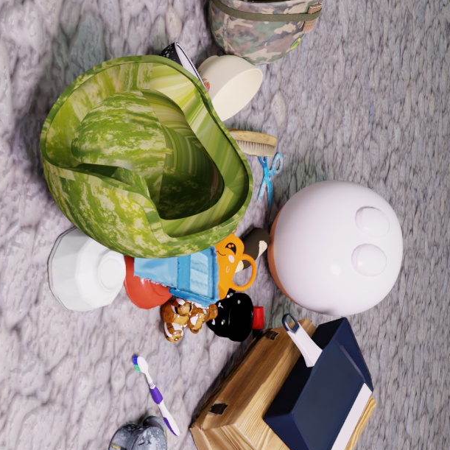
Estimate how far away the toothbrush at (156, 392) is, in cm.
107.2
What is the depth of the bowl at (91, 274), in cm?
90.7
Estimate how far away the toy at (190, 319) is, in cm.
109.8
